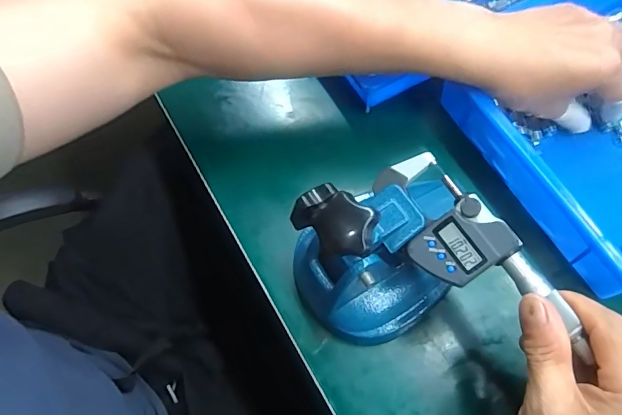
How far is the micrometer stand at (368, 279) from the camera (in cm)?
30.4
